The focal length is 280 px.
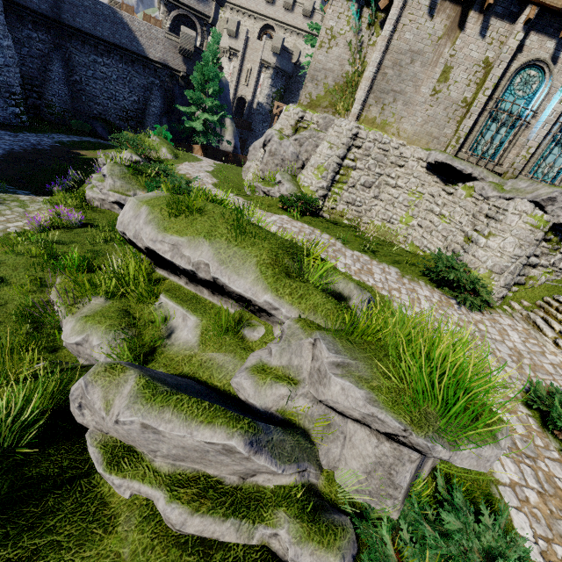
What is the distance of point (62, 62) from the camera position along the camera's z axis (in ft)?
83.8

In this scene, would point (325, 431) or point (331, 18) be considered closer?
point (325, 431)

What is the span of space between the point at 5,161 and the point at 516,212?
949 inches

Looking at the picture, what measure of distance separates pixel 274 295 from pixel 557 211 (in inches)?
414

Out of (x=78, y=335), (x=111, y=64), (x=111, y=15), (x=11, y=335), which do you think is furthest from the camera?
(x=111, y=64)

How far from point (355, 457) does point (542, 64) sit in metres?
17.0

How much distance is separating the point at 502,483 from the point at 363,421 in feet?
10.4

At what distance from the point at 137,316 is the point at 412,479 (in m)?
5.42

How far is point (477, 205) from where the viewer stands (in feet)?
37.4

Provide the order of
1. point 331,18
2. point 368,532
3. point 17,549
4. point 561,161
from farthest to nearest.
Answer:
point 331,18, point 561,161, point 368,532, point 17,549

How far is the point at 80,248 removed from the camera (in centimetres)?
923

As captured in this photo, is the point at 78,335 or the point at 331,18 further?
the point at 331,18

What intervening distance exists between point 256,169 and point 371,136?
673cm

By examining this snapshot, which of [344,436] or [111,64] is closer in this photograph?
[344,436]

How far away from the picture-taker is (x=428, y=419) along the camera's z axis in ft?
9.25

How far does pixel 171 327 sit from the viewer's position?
228 inches

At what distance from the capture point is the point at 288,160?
1502 centimetres

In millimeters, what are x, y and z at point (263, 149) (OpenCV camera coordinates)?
(-985, -7548, 16156)

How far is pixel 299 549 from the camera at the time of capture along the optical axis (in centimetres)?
258

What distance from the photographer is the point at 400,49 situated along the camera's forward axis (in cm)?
1224

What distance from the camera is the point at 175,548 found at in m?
2.46

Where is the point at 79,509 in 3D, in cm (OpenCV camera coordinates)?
(-194, 220, 270)

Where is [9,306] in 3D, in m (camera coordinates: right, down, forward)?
(-6.64, 0.63, 6.87)
